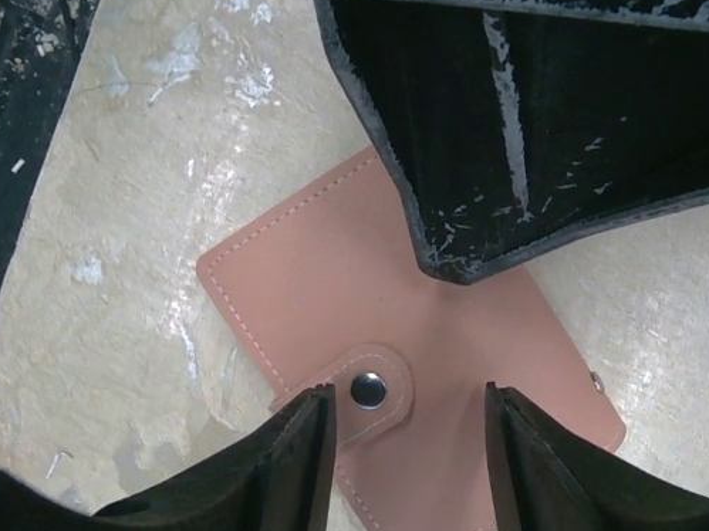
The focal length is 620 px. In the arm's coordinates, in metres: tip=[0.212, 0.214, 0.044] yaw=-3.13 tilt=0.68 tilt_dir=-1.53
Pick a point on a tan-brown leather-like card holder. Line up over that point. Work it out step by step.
Tan-brown leather-like card holder: pixel (338, 314)
Spot straight below the gripper: (410, 391)
Offset right in the image ≈ -0.020 m
Offset up in the image ≈ 0.019 m
Image right, in the arm's axes = (cos(yaw), sin(yaw)) = (cos(-3.13), sin(-3.13)) = (-1.000, -0.012)
Image up, in the arm's axes = (-sin(yaw), cos(yaw)) = (0.012, -1.000)
Move = offset right × image right + offset up × image up = -0.020 × (-1.000, -0.012) + 0.019 × (0.012, -1.000) = (0.020, -0.019) m
New position = tip + move = (0.212, 0.214) + (0.020, -0.019) = (0.232, 0.195) m
Length of the move = √(0.020² + (-0.019)²) = 0.028 m
Lined up before the move (within 0.02 m)? 0.028 ≥ 0.02, so no
